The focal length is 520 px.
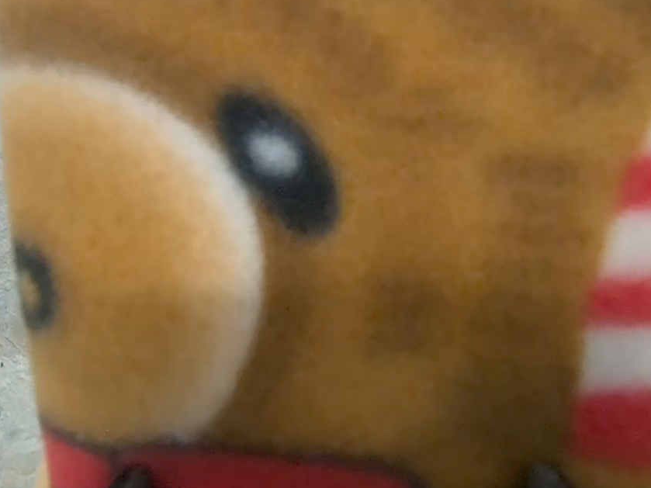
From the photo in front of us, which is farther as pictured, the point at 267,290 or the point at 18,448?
the point at 18,448

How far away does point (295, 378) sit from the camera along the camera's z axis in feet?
0.290

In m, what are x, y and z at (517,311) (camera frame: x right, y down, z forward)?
(0.032, 0.010, 0.085)

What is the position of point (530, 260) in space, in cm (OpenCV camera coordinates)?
(3.3, 0.2, 8.3)

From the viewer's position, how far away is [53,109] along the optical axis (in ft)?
0.279

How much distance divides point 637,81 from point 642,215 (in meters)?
0.020

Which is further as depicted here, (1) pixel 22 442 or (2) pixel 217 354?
(1) pixel 22 442

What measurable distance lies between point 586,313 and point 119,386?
0.078m

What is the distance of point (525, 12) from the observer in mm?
74

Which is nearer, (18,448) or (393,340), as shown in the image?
(393,340)

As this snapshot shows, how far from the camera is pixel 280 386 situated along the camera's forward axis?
0.291ft

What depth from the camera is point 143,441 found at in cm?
9.1

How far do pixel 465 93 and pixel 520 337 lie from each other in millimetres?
39

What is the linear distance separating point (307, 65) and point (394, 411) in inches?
2.13

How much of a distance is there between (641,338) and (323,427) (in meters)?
0.054

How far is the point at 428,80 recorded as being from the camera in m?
0.077

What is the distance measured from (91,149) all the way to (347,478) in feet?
0.213

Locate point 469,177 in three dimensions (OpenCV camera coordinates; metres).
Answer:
(0.023, -0.010, 0.080)

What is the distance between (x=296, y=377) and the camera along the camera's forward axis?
0.290 feet

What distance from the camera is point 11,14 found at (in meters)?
0.086

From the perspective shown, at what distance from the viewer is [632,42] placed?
2.98 inches
